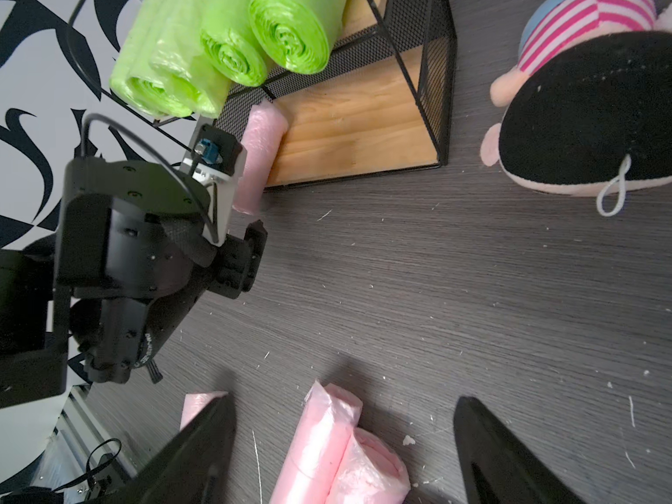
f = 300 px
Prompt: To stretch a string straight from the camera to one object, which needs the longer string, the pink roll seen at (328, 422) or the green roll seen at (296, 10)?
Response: the pink roll

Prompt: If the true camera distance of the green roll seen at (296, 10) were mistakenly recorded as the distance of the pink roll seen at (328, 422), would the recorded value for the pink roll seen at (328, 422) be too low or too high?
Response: too low

